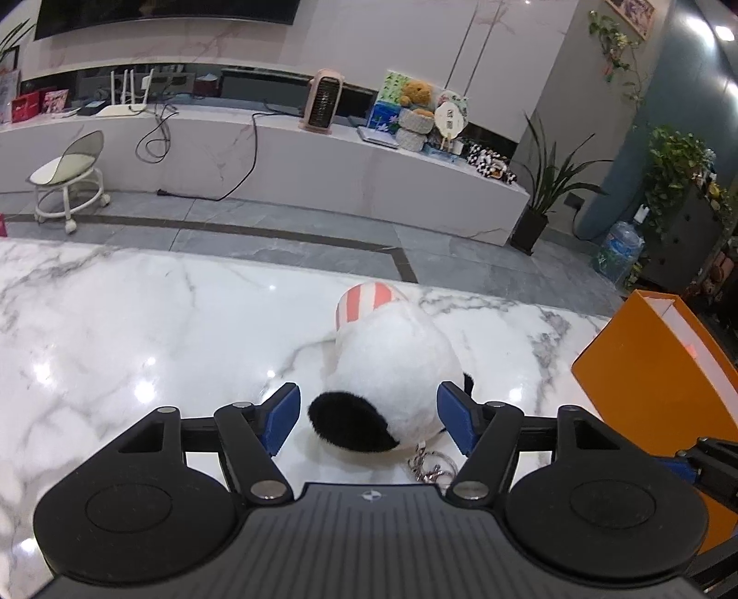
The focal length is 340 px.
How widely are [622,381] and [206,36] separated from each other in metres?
1.580

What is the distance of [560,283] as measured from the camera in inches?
60.86

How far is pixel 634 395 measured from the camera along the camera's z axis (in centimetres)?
25.4

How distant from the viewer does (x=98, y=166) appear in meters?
0.920

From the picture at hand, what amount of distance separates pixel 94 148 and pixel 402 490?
1.319 meters

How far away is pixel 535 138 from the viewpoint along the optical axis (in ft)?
4.578

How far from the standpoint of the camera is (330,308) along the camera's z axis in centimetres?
29.4

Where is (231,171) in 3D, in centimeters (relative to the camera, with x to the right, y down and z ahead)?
(-50.4, -49.5, 111.0)

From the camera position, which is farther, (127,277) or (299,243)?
(299,243)

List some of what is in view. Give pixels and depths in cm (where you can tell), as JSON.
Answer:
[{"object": "pink heater", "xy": [323, 102], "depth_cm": 101.6}, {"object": "marble table", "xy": [139, 332], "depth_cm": 21.1}, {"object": "white rolling stool", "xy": [69, 180]}]

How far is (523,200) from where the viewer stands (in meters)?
1.435

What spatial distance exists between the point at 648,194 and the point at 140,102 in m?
2.929

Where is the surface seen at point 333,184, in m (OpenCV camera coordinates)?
(-0.139, -0.463, 1.236)

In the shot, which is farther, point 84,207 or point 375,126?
point 375,126

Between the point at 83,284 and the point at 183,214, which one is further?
the point at 183,214

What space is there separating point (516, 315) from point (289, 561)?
0.384 meters

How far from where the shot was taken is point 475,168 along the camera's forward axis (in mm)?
1422

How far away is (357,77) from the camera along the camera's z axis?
1.184 m
